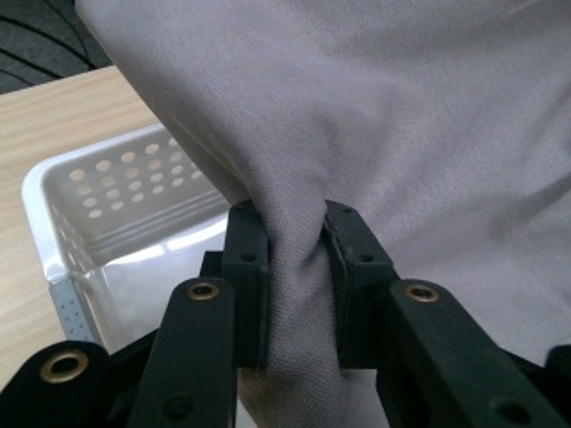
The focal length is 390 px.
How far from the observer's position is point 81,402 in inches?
1.98

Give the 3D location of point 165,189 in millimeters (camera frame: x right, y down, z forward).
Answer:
(-82, -16, 260)

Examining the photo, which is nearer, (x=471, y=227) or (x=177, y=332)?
(x=177, y=332)

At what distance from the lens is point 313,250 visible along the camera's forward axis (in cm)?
9.0

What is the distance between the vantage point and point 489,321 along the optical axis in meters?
0.15

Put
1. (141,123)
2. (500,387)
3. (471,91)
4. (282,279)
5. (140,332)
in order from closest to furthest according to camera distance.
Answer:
(500,387)
(282,279)
(471,91)
(140,332)
(141,123)

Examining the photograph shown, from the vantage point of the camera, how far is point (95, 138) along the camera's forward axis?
29.8 centimetres

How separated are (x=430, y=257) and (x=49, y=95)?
1.040ft

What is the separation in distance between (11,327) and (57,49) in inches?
45.15

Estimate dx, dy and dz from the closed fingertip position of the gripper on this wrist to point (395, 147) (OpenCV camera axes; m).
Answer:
(0.035, -0.030, 0.018)

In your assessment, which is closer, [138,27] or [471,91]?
[138,27]

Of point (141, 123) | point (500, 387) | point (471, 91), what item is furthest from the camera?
point (141, 123)

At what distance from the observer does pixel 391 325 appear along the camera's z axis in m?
0.07

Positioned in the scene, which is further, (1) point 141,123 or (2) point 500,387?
(1) point 141,123

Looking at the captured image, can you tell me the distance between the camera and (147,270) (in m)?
0.26

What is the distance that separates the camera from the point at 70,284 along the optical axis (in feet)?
0.56

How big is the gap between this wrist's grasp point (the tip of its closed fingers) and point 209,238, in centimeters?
18.0

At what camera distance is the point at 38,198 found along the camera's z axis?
0.18m

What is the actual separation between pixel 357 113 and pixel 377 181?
22mm

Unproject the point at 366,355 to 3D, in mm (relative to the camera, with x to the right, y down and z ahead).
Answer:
(17, 29, 82)

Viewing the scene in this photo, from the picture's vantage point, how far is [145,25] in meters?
0.09

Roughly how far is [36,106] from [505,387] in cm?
35.4

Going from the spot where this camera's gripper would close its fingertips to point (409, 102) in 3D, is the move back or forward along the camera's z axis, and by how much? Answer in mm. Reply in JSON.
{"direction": "forward", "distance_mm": 25}

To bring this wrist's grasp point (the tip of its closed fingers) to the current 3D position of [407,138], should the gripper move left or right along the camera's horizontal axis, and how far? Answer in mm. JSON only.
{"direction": "right", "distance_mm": 40}

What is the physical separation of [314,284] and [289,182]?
0.02 meters

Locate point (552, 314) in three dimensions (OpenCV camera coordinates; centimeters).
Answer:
(10.5, 4.0, 15.9)

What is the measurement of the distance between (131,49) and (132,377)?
0.241ft
